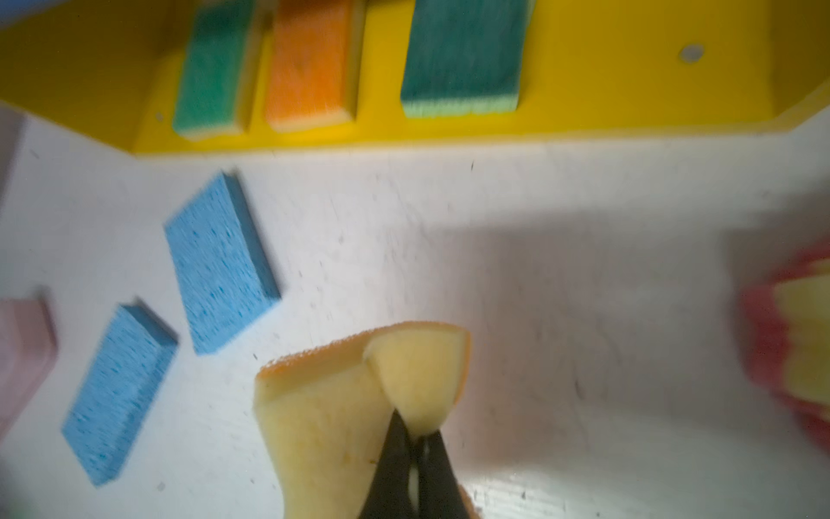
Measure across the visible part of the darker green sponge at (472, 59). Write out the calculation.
Physical span ≈ 6.9 cm
Opposite edges: (406, 59), (522, 59)
Apparent span = 522 − 406 = 116 px
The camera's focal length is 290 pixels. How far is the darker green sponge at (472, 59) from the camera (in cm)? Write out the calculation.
Distance from the camera = focal length × physical span ÷ apparent span = 290 × 6.9 ÷ 116 = 17.2 cm
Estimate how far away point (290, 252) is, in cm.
22.7
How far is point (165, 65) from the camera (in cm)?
30.6
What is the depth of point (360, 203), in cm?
21.3
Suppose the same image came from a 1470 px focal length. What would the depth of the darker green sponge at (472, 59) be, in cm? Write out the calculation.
Distance from the camera = focal length × physical span ÷ apparent span = 1470 × 6.9 ÷ 116 = 87.4 cm
